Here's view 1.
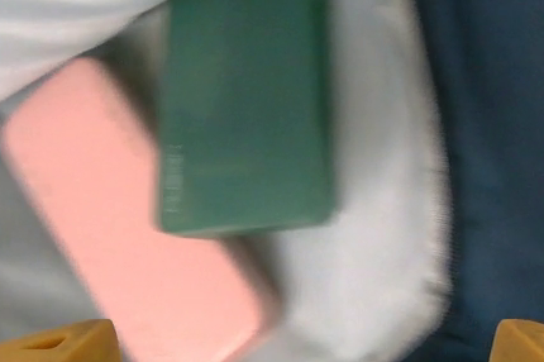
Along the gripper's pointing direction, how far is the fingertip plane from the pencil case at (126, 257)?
114mm
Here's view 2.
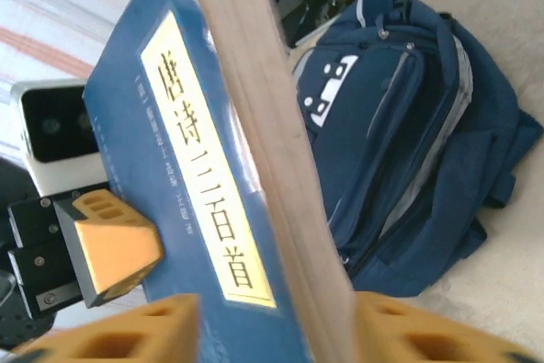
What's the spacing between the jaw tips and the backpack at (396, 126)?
297mm
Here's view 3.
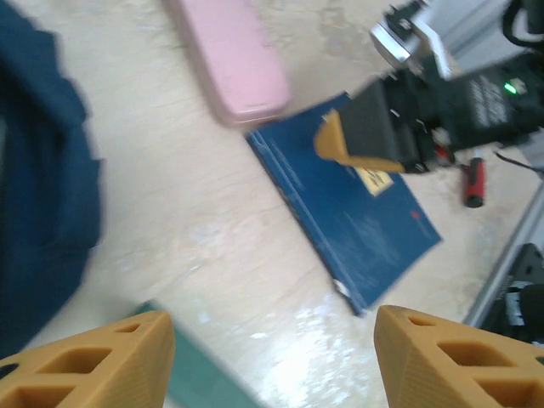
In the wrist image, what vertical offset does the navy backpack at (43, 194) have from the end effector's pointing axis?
up 2mm
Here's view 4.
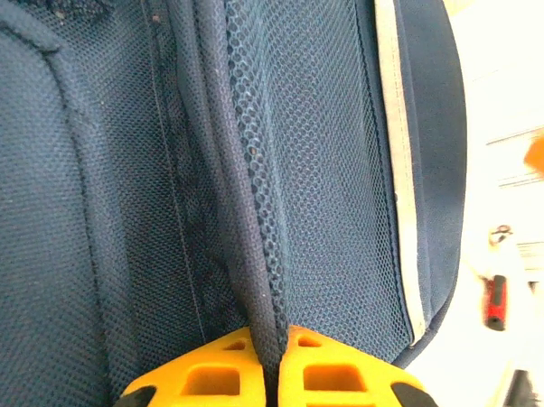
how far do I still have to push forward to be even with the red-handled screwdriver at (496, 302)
258mm
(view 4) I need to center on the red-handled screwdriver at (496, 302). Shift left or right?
right
